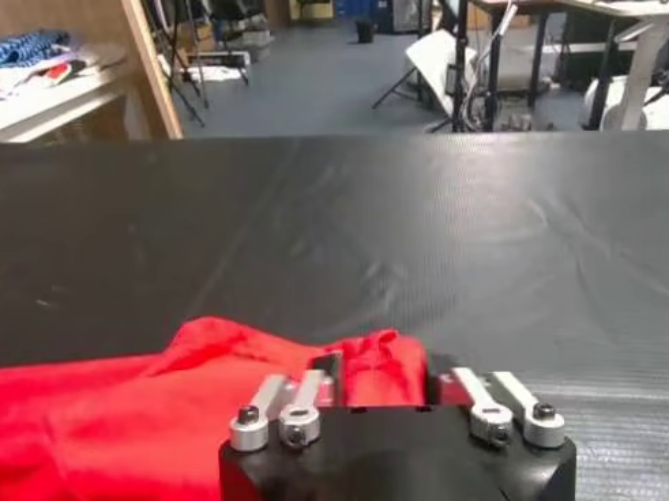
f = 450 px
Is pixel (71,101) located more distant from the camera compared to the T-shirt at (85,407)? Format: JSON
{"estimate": true}
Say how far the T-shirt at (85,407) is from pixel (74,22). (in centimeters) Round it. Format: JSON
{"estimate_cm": 143}
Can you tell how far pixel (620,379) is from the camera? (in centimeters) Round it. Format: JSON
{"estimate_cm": 21}
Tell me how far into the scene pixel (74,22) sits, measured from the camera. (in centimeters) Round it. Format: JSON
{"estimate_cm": 130}
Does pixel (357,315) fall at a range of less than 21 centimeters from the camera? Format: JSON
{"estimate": false}
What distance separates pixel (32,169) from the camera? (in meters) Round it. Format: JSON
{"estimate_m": 0.53}
